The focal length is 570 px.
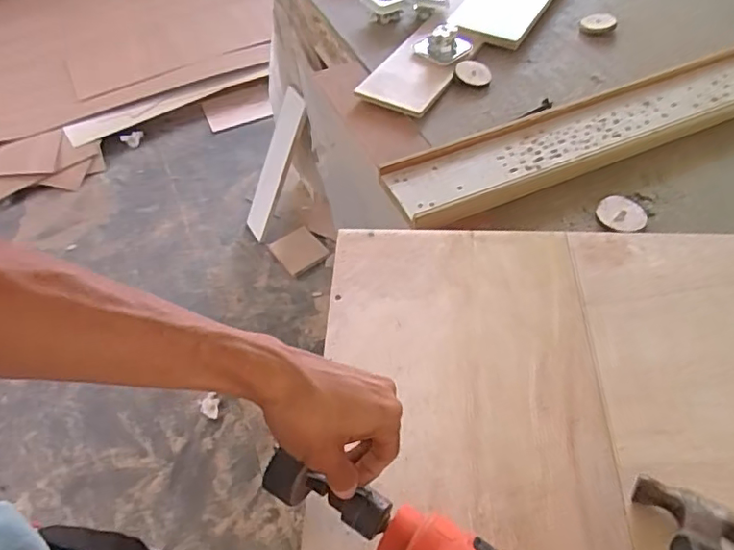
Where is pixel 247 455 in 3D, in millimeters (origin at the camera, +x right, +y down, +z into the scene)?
(-291, 438, 1394)

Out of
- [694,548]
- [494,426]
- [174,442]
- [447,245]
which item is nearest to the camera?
[694,548]

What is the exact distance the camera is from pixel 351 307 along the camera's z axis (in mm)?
621

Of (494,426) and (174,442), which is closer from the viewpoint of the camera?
(494,426)

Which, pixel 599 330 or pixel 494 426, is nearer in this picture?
pixel 494 426

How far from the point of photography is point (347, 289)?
2.068 feet

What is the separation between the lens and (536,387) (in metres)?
0.542

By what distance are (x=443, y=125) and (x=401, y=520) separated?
22.82 inches

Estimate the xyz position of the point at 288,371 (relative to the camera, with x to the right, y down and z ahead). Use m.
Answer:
(-0.051, 0.063, 0.377)

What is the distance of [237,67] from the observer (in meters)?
2.143

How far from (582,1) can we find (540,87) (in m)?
0.283

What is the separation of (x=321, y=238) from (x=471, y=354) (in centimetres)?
115.7

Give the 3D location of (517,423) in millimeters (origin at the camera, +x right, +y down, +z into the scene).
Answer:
(137, 135, 523)

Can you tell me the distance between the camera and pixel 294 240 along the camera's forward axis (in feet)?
5.683

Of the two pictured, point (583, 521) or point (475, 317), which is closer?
point (583, 521)

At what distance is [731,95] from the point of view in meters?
0.814

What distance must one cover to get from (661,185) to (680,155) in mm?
58

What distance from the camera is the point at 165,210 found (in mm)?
1890

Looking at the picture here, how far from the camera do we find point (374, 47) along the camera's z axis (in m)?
1.033

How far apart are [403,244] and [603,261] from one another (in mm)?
223

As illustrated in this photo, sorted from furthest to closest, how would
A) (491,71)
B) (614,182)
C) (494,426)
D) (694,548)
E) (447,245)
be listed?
(491,71)
(614,182)
(447,245)
(494,426)
(694,548)

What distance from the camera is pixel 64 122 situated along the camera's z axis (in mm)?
2104

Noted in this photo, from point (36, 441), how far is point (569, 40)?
4.884 ft
